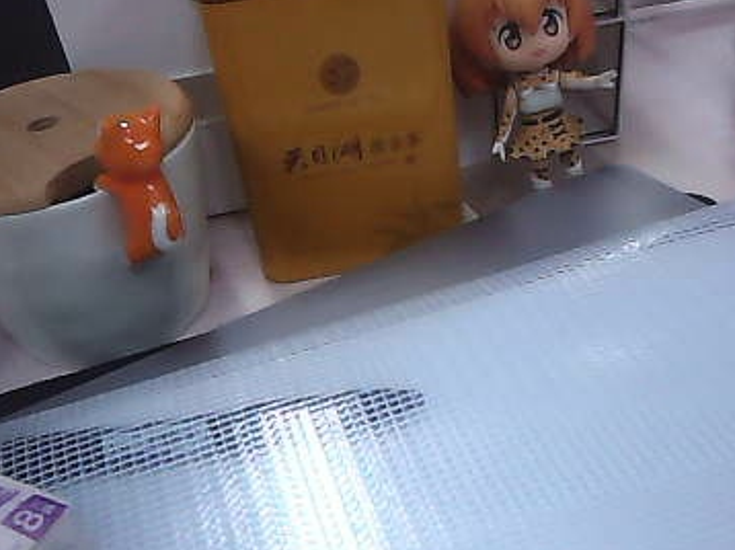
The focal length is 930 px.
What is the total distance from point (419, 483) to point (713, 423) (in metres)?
0.079

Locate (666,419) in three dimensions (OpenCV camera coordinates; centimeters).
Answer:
(8.0, 3.9, 24.9)

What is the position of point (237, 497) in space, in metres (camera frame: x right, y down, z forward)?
(-0.035, 0.059, 0.243)

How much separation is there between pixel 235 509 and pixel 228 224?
209mm

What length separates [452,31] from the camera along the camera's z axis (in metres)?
0.379

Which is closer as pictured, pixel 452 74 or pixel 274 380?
pixel 274 380

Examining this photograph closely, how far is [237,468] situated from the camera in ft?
0.825

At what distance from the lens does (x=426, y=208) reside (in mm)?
380

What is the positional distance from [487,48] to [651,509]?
20.8 cm

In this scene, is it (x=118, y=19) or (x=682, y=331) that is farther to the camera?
(x=118, y=19)

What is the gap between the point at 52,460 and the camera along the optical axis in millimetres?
263

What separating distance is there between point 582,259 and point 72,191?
0.170 meters

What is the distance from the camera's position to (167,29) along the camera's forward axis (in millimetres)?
385

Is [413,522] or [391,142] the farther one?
[391,142]

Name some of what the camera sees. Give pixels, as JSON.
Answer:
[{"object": "shiny mesh pouch", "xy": [506, 530]}]

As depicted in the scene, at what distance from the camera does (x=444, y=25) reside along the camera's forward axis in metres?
0.350

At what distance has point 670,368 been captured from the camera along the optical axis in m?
0.264

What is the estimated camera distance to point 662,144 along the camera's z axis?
43.8 centimetres
